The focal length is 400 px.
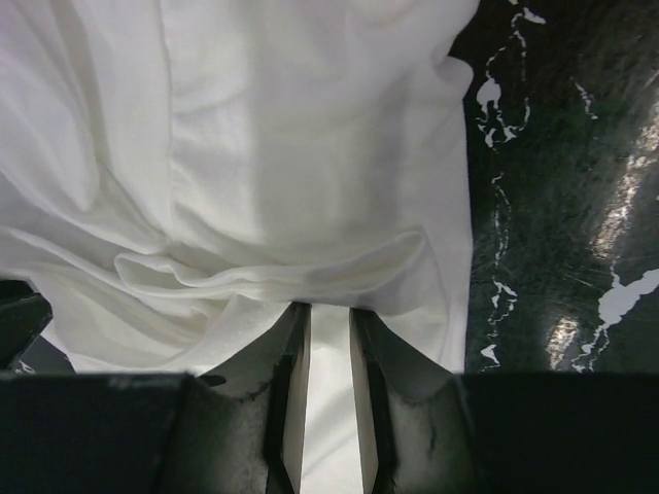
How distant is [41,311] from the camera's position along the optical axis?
0.595 feet

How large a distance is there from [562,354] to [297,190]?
0.397ft

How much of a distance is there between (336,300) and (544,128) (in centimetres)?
8.0

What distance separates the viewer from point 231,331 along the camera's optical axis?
6.77 inches

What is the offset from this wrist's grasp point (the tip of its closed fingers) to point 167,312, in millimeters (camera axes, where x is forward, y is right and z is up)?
(25, -70, -7)

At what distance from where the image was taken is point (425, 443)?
0.04 meters

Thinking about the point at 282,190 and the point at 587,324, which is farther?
the point at 587,324

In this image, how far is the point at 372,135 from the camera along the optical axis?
0.371 ft

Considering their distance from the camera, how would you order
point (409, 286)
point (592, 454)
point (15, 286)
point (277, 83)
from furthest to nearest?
point (15, 286) > point (409, 286) > point (277, 83) > point (592, 454)

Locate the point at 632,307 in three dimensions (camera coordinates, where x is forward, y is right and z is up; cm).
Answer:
(13.5, 10.1, -1.9)

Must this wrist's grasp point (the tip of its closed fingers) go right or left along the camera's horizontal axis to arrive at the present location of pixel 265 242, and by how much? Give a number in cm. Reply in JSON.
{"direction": "left", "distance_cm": 2.1}

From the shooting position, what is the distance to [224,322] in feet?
0.56

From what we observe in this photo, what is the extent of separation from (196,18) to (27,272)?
14.3 centimetres

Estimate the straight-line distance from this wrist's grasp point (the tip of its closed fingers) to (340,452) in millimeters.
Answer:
98

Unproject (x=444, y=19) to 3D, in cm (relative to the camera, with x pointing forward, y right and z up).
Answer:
(9.5, 2.6, 5.6)

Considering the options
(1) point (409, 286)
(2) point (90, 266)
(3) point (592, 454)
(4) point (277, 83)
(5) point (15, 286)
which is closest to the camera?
(3) point (592, 454)

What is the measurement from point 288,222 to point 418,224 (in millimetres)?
42

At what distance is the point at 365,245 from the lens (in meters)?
0.13

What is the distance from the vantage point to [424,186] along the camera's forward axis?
0.12 meters

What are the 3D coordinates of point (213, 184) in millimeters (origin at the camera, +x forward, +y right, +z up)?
(123, -37, 20)

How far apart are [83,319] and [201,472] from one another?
0.19 metres

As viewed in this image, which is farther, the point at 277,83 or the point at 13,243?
the point at 13,243

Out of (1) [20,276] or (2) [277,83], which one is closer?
(2) [277,83]

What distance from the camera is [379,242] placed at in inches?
5.20

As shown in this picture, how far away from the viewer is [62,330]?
198 millimetres

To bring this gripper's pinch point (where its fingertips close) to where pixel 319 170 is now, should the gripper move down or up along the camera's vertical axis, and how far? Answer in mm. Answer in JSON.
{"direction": "up", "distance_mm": 43}

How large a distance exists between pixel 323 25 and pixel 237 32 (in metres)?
0.02
